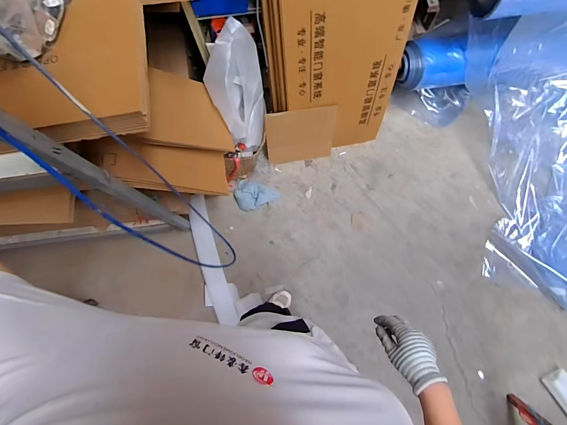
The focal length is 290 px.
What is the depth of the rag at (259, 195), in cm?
154.3
